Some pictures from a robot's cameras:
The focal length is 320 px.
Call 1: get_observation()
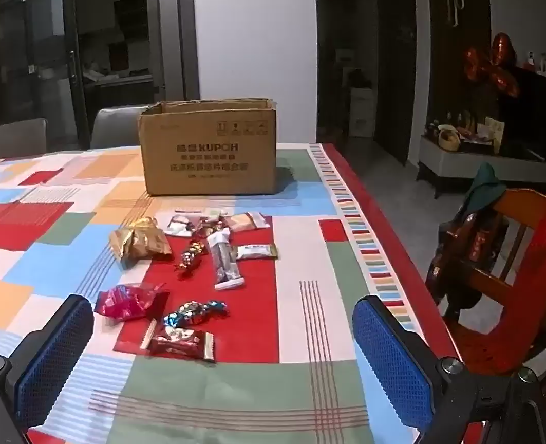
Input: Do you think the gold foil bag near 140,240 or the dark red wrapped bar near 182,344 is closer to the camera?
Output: dark red wrapped bar
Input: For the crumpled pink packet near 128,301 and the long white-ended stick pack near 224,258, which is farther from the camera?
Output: long white-ended stick pack
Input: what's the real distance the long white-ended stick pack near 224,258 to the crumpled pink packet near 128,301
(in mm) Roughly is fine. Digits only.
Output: 124
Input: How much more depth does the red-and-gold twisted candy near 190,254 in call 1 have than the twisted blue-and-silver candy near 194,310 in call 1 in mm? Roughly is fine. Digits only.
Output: 82
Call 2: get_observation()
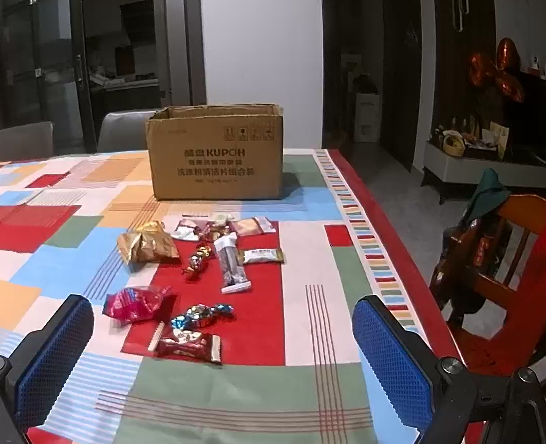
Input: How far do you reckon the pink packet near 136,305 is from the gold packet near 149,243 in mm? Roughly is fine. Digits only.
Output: 105
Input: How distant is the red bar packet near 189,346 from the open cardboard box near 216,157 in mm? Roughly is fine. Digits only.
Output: 338
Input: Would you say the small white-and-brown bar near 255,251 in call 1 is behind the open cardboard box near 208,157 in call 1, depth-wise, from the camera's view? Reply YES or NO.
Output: NO
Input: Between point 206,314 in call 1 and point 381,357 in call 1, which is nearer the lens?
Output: point 381,357 in call 1
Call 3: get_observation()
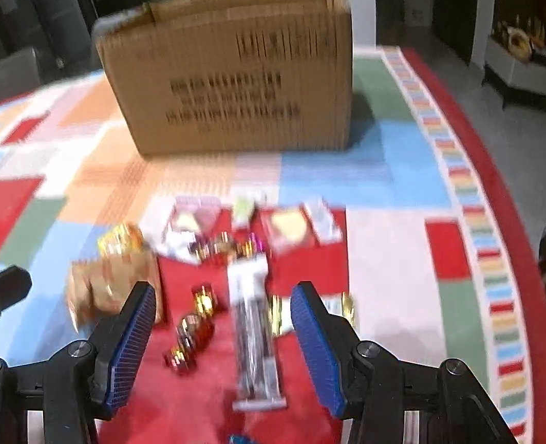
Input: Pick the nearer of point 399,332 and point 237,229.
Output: point 399,332
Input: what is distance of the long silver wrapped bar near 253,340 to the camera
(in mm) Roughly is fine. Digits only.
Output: 190
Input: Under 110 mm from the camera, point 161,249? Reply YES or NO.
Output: NO
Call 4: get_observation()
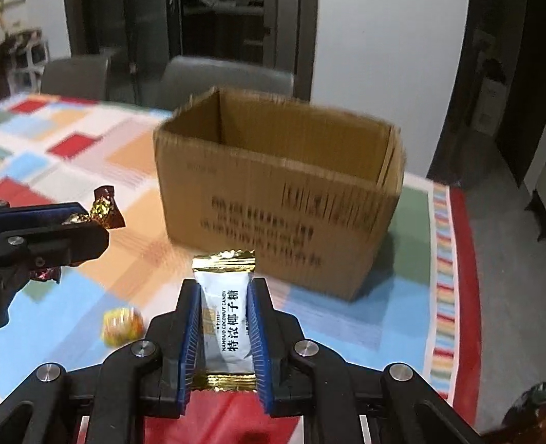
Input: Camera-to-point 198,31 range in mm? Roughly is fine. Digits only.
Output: 2927
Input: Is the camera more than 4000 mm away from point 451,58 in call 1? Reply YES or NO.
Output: NO
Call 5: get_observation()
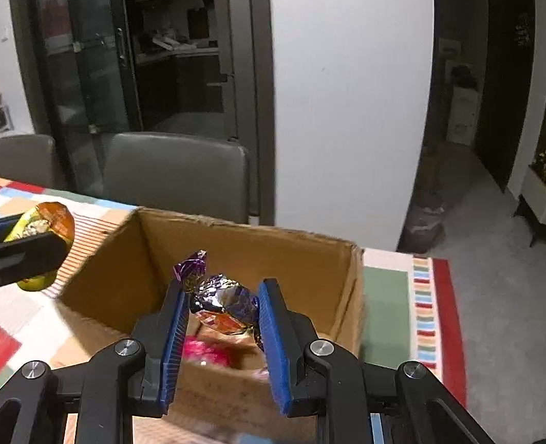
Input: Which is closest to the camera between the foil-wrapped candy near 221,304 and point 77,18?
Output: foil-wrapped candy near 221,304
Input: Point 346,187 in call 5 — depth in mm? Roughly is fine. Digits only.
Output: 1312
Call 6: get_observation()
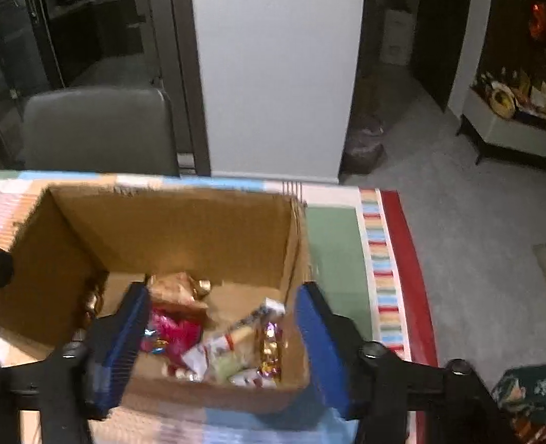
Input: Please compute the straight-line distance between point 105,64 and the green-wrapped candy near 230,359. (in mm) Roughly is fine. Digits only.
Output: 3349
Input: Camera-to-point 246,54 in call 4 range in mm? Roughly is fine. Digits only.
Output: 3116
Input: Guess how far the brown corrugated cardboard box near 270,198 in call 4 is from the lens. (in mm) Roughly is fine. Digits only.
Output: 277
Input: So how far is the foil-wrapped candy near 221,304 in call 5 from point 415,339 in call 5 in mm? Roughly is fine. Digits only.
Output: 343
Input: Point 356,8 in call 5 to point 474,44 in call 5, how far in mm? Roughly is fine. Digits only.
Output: 2502
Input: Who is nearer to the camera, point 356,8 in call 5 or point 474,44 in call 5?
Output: point 356,8 in call 5
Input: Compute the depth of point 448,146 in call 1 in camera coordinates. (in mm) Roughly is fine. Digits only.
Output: 2016
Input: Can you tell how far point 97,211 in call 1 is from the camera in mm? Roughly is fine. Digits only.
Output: 493
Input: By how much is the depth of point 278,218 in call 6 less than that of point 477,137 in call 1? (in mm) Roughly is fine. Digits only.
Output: 1850
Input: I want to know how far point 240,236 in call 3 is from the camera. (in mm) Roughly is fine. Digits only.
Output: 258
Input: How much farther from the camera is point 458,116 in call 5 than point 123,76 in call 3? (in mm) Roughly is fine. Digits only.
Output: 2455
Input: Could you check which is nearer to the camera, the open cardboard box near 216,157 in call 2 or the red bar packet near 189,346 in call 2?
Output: red bar packet
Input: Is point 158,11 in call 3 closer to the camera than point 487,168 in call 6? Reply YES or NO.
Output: YES
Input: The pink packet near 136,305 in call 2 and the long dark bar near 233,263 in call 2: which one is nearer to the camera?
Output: pink packet
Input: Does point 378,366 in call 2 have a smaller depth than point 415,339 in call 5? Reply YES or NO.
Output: YES
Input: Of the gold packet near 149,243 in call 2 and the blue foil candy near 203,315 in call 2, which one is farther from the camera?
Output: gold packet
